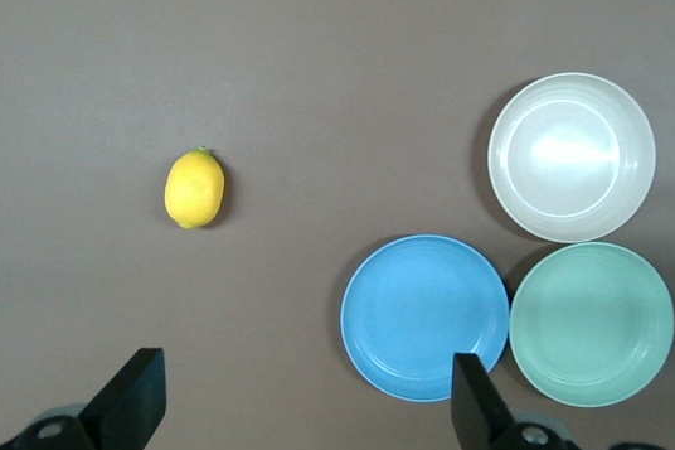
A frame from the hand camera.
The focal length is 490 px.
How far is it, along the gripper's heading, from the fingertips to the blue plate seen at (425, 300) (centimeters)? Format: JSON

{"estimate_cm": 41.6}

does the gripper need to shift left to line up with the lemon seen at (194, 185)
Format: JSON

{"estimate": true}

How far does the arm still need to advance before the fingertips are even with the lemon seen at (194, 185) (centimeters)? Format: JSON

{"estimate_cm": 36.0}

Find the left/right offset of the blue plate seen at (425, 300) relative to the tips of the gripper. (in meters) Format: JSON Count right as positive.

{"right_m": 0.112}

